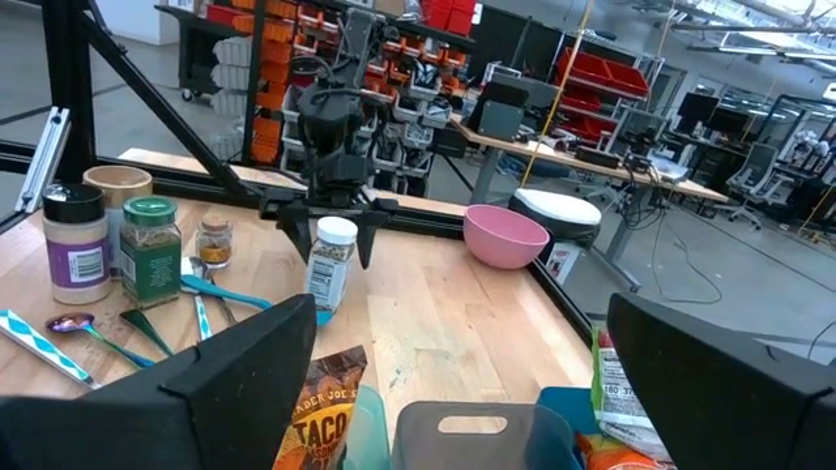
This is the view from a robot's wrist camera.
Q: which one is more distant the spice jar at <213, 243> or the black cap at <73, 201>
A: The spice jar.
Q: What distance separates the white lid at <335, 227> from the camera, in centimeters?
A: 44.6 centimeters.
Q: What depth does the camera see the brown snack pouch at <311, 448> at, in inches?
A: 10.6 inches.
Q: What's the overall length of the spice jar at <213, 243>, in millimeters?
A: 66 millimeters.
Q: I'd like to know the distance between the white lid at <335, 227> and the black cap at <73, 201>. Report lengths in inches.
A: 9.1 inches.
